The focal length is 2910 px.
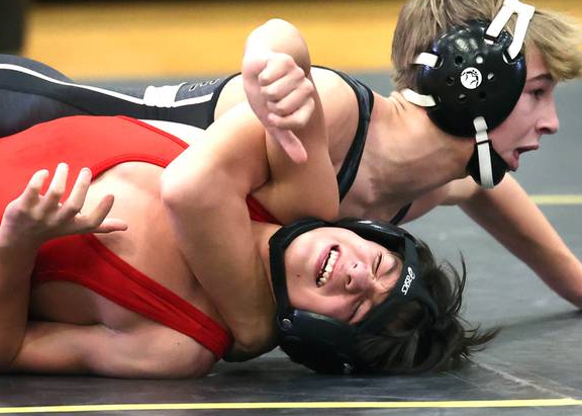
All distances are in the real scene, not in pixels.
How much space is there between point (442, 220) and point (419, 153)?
256 centimetres

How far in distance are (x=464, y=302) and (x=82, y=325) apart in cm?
133

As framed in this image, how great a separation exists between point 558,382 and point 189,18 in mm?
14184

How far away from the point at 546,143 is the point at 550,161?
0.71 m

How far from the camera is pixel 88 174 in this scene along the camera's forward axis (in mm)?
4872

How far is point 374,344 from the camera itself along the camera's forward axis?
5.20m

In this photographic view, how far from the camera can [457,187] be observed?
643cm

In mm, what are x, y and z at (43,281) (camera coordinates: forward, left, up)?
(5346, 454, -136)

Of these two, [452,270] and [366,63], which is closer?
[452,270]

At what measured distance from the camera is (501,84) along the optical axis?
5.64m

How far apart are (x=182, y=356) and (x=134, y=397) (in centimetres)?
23

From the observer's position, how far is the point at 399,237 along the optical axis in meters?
5.28

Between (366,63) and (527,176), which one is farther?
(366,63)

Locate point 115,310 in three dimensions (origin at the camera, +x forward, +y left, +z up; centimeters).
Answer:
(525, 32, -18)

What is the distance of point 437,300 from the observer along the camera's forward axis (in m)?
5.32

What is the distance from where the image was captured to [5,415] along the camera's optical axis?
4843mm

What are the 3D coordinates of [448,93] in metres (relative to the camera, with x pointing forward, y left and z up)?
(5.70, -0.31, 0.22)

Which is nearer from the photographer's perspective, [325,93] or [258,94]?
[258,94]

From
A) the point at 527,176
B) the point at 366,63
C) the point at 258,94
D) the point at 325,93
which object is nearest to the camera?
the point at 258,94

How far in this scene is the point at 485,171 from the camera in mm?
5832

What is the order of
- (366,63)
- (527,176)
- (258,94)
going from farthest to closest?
(366,63) > (527,176) > (258,94)

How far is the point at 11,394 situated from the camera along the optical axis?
202 inches

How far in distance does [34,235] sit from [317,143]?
1.82ft
